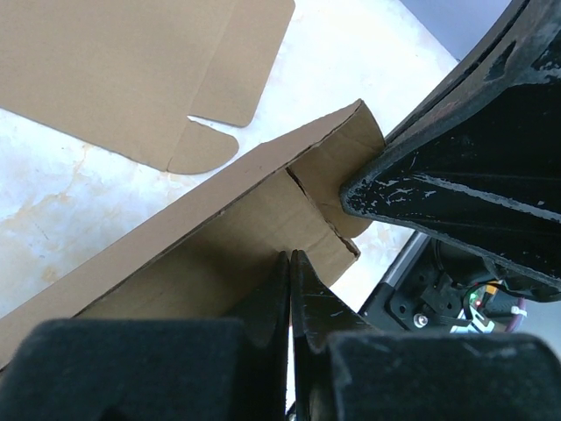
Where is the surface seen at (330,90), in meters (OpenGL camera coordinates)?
(0.055, 0.133, -0.418)

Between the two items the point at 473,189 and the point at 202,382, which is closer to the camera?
the point at 202,382

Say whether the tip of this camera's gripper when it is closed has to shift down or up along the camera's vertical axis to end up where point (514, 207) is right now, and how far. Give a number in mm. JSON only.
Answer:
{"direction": "up", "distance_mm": 20}

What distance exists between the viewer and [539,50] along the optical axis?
0.069 metres

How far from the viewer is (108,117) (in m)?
0.329

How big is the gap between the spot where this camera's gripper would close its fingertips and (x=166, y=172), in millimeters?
218

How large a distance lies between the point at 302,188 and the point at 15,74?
30.1 cm

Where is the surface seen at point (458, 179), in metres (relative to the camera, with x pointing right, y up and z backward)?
(0.053, 0.009, -0.110)

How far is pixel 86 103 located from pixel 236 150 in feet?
0.435

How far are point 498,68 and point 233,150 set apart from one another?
293 millimetres

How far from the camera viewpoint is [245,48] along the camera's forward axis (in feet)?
1.269

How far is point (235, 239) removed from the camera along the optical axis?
13.0 cm

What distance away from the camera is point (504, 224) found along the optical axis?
0.374ft

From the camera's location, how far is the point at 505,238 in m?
0.115

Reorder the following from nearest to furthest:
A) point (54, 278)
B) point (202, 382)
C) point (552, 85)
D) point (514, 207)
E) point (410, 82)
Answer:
point (202, 382), point (552, 85), point (514, 207), point (54, 278), point (410, 82)

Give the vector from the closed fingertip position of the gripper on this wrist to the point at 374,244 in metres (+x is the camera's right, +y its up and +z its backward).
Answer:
(0.091, -0.015, -0.233)

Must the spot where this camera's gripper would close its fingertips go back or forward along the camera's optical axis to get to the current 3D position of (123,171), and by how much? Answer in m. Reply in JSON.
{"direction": "forward", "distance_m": 0.172}

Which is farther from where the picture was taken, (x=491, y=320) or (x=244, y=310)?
(x=491, y=320)

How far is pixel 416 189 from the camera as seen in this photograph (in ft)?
0.401

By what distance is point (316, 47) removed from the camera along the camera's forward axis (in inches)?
16.95

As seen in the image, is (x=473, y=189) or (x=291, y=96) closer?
(x=473, y=189)

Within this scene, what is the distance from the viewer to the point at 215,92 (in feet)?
1.203

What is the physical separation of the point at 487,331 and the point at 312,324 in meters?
0.388

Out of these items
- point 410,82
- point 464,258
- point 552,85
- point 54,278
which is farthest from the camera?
point 410,82

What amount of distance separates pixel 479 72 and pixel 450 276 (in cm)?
33.0

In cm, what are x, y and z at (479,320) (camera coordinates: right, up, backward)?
(20.9, -11.6, -38.9)

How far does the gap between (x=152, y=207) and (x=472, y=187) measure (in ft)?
0.881
